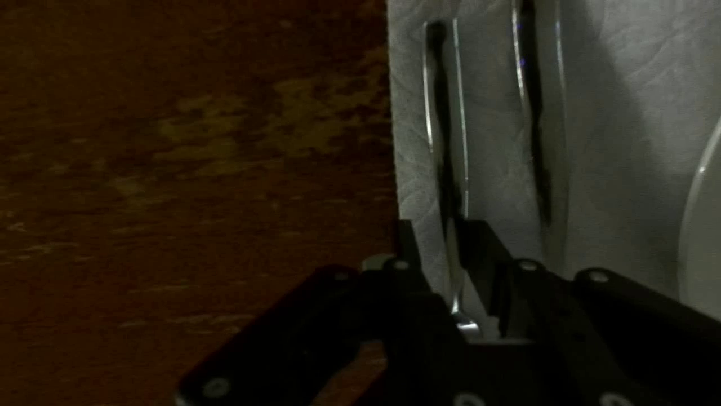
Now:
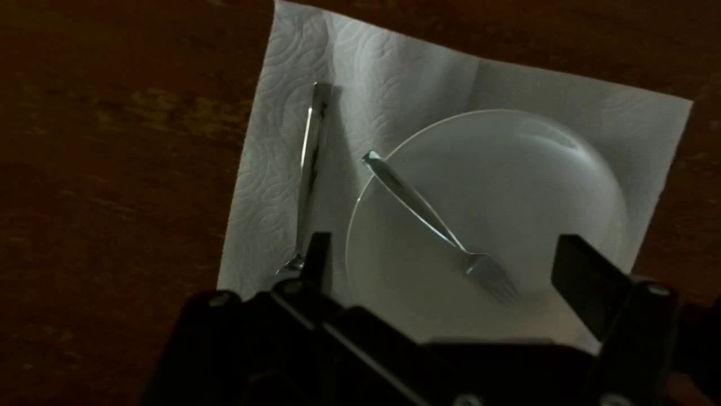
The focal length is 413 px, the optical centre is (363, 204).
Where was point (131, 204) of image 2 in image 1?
[237, 308]
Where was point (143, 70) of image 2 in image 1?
[157, 71]
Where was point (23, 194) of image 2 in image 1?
[72, 346]
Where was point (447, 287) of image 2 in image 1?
out of view
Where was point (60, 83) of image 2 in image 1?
[30, 157]
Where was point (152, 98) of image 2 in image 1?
[195, 120]
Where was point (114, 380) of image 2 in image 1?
out of view
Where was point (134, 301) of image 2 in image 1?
out of view
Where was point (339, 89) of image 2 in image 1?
out of view
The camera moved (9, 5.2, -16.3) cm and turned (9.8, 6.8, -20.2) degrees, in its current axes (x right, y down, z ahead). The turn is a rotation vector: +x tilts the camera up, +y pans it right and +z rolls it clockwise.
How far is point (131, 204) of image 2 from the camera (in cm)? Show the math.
Match in image 1: (237, 308)
Lens distortion: small
Without the rotation = (237, 308) rotated by (-9.8, -6.8, 20.2) degrees = (129, 328)
Shift in y = 328 - 204 = 124 px
Pixels from centre = 328 - 204 = 124 px
Depth = (focal length * move down - pixels from centre * move ahead) / shift = (413 * 5.2 - 124 * (-16.3)) / 124 = (2147.6 - (-2021.2)) / 124 = 4168.8 / 124 = 33.6 cm
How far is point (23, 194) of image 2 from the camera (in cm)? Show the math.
Match in image 1: (72, 346)
Lens distortion: small
Without the rotation = (72, 346) rotated by (-9.8, -6.8, 20.2) degrees = (-80, 308)
Shift in y = 308 - 194 = 114 px
Pixels from centre = 308 - 204 = 104 px
Depth = (focal length * move down - pixels from centre * move ahead) / shift = (413 * 5.2 - 104 * (-16.3)) / 114 = (2147.6 - (-1695.2)) / 114 = 3842.8 / 114 = 33.7 cm
